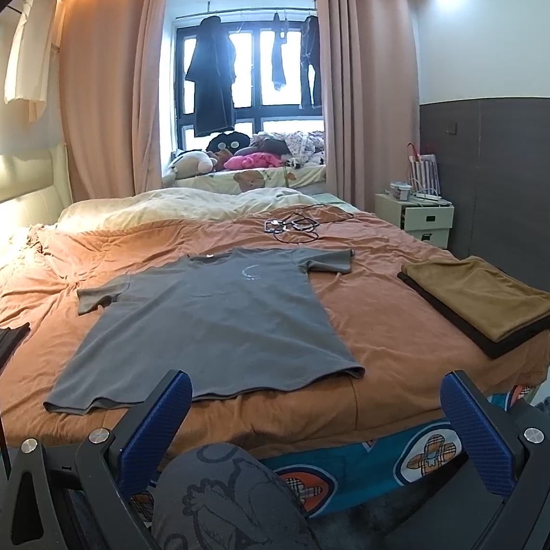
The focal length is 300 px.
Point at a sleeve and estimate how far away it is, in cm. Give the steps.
Position in the image: (307, 259)
Opposite edges: (293, 260), (351, 261)
Size in the image = sqrt((351 - 293)^2 + (261 - 260)^2) = 58 px
Real size ≈ 16.8 cm
Distance from the camera = focal length * real size / size in the image = 300 * 16.8 / 58 = 86.9 cm
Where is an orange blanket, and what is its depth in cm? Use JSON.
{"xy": [406, 345], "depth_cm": 51.9}
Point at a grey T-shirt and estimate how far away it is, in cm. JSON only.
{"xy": [240, 319], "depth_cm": 59.1}
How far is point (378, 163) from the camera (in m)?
1.93
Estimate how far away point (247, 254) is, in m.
0.96
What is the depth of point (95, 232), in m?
1.08
